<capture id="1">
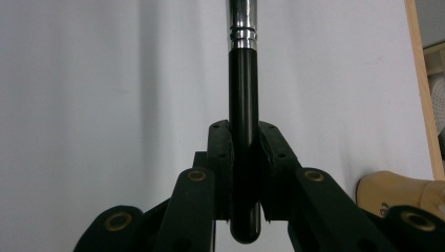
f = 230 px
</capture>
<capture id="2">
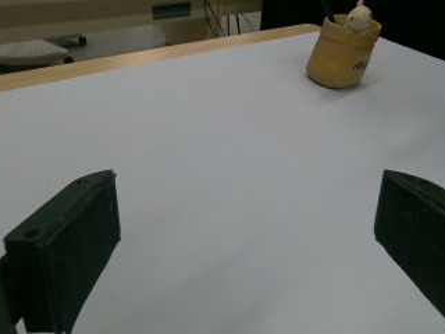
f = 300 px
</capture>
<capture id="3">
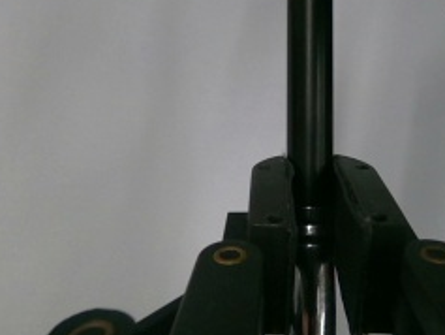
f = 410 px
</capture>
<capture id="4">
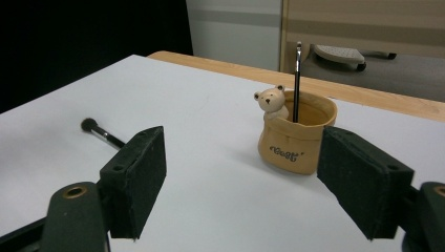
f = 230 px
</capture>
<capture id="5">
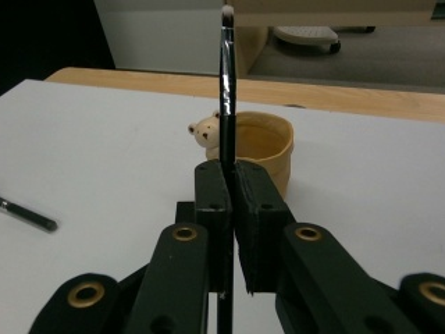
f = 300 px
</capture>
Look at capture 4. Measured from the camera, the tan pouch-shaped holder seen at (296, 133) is 0.235 m away.
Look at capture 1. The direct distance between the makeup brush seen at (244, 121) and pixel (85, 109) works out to 0.118 m.
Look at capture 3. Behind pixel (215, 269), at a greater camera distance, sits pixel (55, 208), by 0.131 m.
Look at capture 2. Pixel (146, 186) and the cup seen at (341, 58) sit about 0.298 m from each other.
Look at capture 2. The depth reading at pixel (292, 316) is 0.178 m.
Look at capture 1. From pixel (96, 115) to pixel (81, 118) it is 0.009 m.
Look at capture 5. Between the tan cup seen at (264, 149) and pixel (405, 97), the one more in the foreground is the tan cup seen at (264, 149).
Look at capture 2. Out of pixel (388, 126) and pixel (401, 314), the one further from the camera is pixel (388, 126).
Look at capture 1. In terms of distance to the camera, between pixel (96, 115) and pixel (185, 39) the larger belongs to pixel (185, 39).
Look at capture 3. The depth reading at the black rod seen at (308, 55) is 0.086 m.
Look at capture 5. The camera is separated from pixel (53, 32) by 1.336 m.
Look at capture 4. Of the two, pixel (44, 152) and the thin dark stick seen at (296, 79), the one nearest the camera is the thin dark stick seen at (296, 79).
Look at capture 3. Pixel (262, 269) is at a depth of 0.066 m.
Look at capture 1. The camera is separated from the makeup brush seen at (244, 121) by 0.083 m.
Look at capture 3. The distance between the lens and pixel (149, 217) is 0.195 m.
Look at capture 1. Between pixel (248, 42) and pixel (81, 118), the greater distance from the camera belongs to pixel (81, 118).
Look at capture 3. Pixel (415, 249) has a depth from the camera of 0.067 m.
